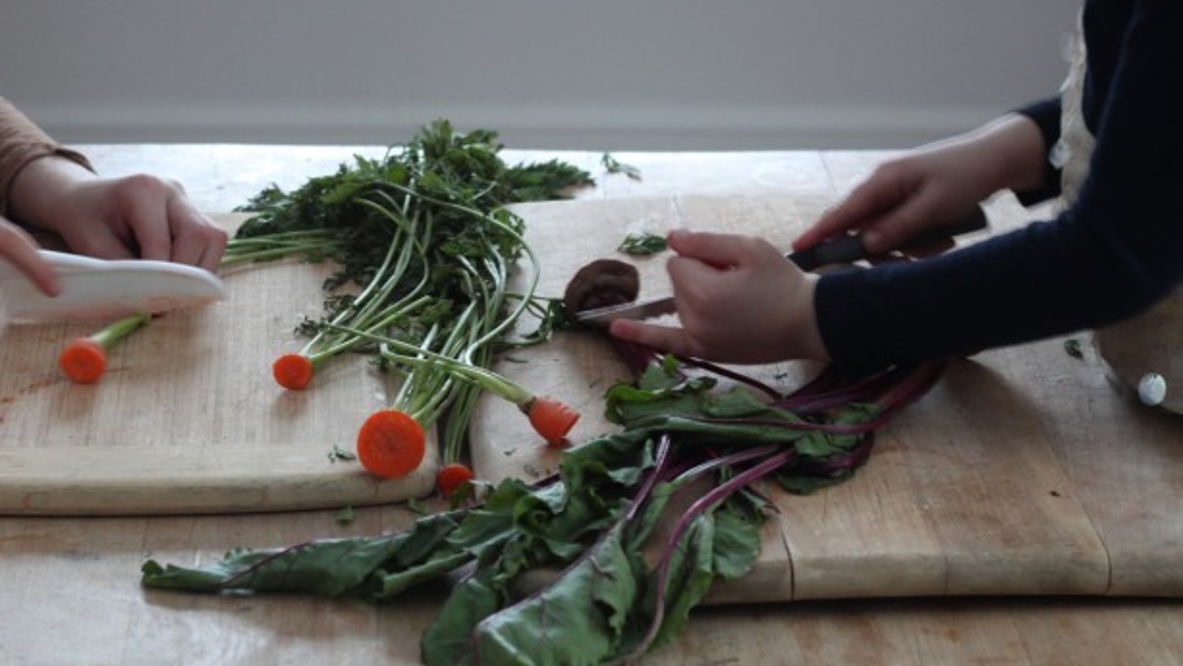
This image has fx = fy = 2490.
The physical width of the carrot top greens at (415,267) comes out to 0.18 metres.
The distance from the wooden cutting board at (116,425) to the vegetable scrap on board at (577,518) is 0.26 metres.
